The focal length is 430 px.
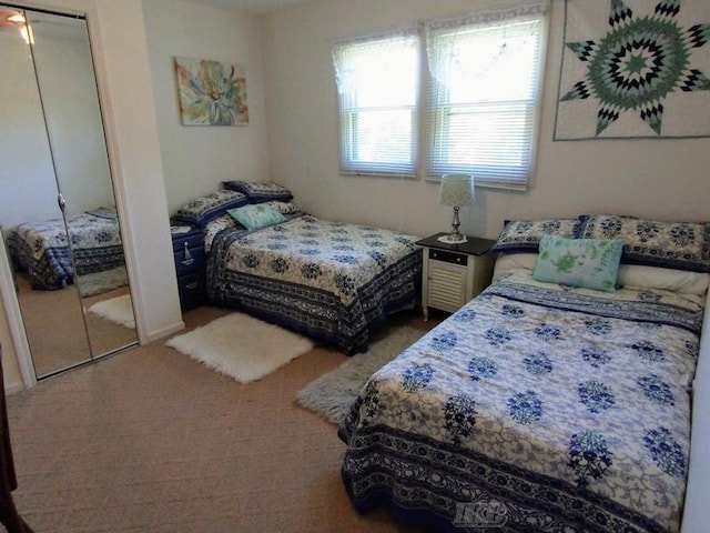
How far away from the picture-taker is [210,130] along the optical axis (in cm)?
404

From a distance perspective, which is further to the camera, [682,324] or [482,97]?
[482,97]

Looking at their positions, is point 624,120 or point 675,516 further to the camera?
point 624,120

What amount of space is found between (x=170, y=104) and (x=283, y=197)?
1292mm

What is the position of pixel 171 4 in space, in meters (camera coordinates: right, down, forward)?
(-1.53, -2.18, 3.59)

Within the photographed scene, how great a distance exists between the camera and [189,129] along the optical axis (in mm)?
3869

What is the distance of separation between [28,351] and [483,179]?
3.23 m

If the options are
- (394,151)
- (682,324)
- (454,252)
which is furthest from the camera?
(394,151)

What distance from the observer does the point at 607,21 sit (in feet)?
8.59

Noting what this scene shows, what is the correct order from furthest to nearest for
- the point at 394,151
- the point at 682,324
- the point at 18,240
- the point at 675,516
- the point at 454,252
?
the point at 394,151 → the point at 454,252 → the point at 18,240 → the point at 682,324 → the point at 675,516

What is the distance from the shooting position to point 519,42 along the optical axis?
293 centimetres

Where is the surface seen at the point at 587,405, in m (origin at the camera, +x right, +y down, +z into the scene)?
(0.79, 0.48, 1.47)

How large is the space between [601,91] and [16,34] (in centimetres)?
342

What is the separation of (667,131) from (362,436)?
8.21ft

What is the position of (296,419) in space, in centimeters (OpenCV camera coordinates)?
(-31, 81, 228)

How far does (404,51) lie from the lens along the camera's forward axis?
3445mm

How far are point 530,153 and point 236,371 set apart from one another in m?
2.48

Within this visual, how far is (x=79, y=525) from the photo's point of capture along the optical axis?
5.53 feet

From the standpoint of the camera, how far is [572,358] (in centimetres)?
178

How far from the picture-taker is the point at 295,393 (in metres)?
2.48

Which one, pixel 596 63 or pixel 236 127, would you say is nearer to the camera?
pixel 596 63

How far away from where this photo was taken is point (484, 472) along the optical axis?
142 cm

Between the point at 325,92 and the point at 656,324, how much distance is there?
323 cm
